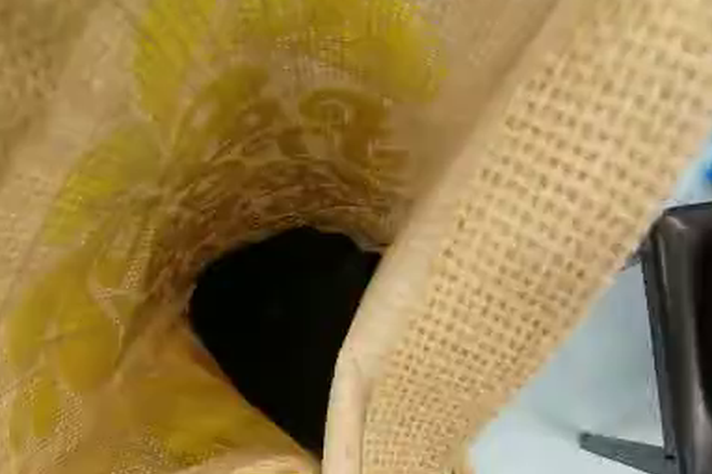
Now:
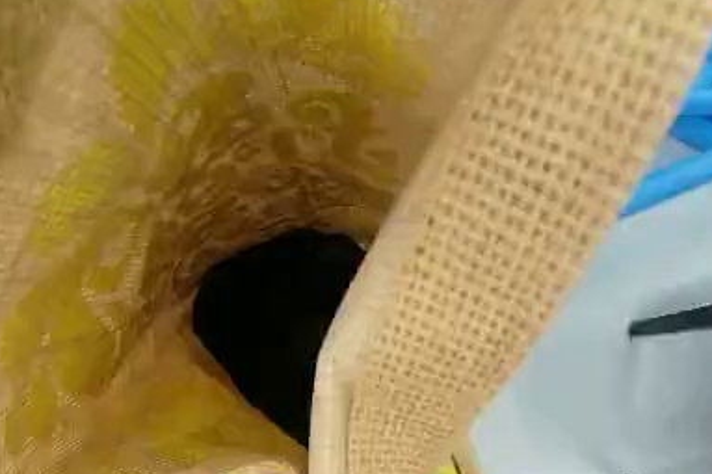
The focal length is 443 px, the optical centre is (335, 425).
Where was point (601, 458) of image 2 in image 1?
[552, 414]
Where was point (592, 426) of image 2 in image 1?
[539, 386]
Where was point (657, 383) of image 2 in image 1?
[594, 333]
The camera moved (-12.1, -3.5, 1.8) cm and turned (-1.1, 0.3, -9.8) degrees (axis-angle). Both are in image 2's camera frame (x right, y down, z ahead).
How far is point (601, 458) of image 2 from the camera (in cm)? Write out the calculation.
Same point in image 1: (552, 414)
Lens distortion: small
Without the rotation = (552, 414) rotated by (1.1, -0.3, 9.8) degrees = (549, 442)
Parallax in x = 549 − 601 = -52 px
Pixels from centre = 549 − 335 = 214 px
Depth = (focal length × move right − pixels from centre × move ahead) / parallax = (443 × (-12.1) − 214 × 1.8) / (-52) = (-5360.3 − 385.2) / (-52) = -5745.5 / (-52) = 110.5 cm
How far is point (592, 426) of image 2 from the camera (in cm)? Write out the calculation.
Same point in image 1: (539, 386)
Lens distortion: small
Without the rotation = (539, 386) rotated by (1.1, -0.3, 9.8) degrees = (541, 413)
Parallax in x = 541 − 592 = -51 px
Pixels from centre = 541 − 335 = 206 px
Depth = (focal length × move right − pixels from centre × move ahead) / parallax = (443 × (-12.1) − 206 × 1.8) / (-51) = (-5360.3 − 370.8) / (-51) = -5731.1 / (-51) = 112.4 cm
